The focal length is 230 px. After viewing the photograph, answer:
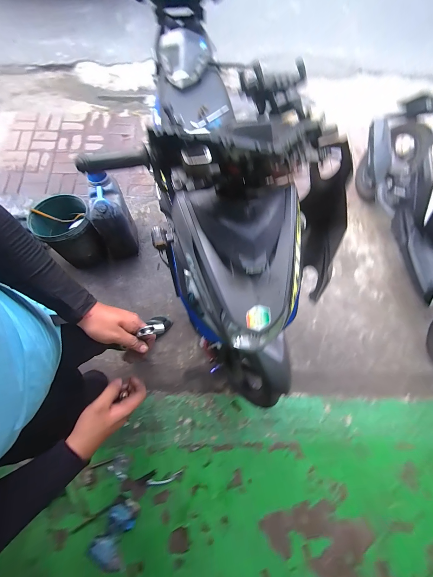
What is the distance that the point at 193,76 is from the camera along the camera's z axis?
0.938m

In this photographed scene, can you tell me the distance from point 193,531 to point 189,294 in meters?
1.097

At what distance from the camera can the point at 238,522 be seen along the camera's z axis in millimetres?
994

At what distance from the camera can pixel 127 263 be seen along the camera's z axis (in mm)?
1505

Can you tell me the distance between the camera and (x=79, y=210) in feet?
4.553

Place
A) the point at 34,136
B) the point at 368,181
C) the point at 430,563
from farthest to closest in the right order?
the point at 34,136 → the point at 368,181 → the point at 430,563

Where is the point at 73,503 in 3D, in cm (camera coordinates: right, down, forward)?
(-63.0, 94.7, 100.5)

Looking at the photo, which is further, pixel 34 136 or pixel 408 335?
pixel 34 136

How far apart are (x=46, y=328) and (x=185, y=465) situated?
982 millimetres

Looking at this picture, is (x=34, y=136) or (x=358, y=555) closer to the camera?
(x=358, y=555)

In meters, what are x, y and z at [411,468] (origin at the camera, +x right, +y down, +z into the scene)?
(0.888, 0.819, 1.039)

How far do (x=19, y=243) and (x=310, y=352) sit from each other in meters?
1.304

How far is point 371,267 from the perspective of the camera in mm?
1524

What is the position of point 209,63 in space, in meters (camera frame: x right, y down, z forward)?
(-0.029, -0.946, 0.959)

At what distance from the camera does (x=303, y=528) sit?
99.6 cm

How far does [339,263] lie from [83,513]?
1.852 metres

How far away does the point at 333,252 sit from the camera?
27.78 inches

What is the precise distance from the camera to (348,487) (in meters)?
1.027

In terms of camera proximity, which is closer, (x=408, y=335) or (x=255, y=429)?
(x=255, y=429)

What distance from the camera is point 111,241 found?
141.2 centimetres

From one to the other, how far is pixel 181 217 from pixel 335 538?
1435 millimetres

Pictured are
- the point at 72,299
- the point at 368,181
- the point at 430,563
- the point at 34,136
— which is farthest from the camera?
the point at 34,136

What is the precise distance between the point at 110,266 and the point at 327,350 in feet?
4.624
